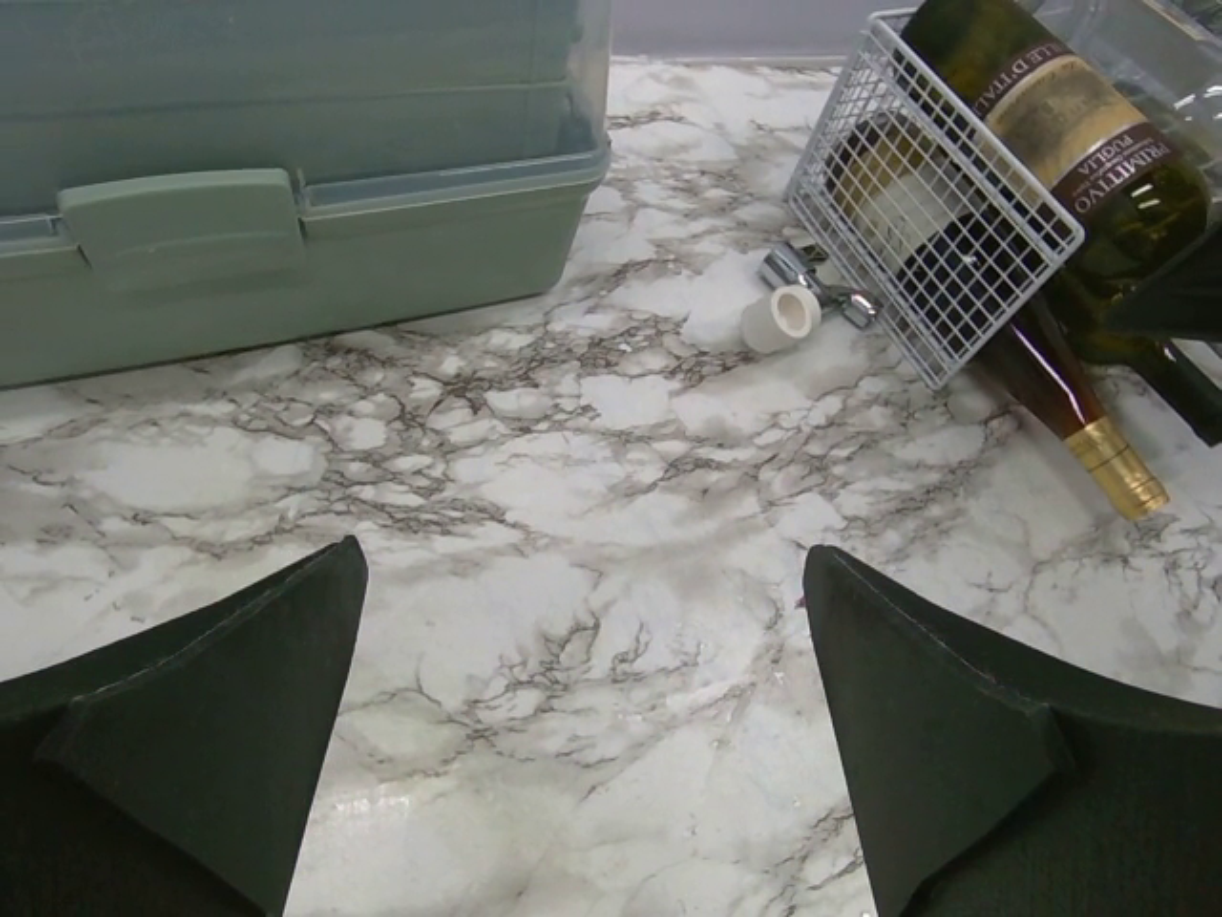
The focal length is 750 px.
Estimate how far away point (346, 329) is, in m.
0.451
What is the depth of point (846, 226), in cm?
55.0
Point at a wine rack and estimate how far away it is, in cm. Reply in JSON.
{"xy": [884, 81], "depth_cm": 47.1}
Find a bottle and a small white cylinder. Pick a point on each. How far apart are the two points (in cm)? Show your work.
Bottle: at (923, 224), depth ~ 50.3 cm
Small white cylinder: at (783, 316), depth ~ 48.1 cm
Difference across the image ~ 12.0 cm
Depth difference = 50.3 - 48.1 = 2.2 cm
Straight-line distance = sqrt(difference across the image**2 + depth difference**2) = sqrt(12.0**2 + 2.2**2) = 12.2 cm
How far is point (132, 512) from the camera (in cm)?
37.7
